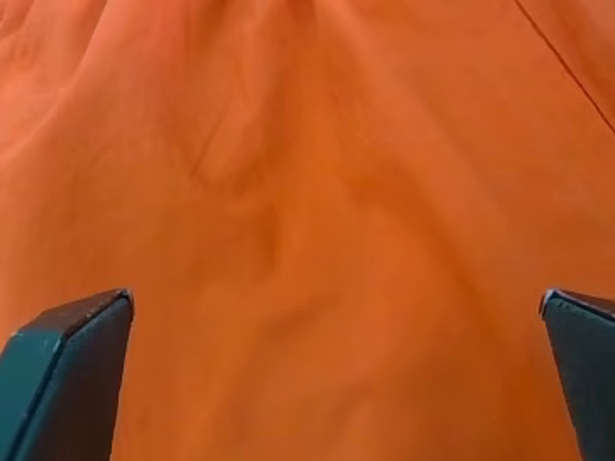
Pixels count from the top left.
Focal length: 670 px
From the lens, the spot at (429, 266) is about 5.5 inches away.
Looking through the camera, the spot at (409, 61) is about 6.5 inches away.
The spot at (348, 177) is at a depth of 6.1 inches.
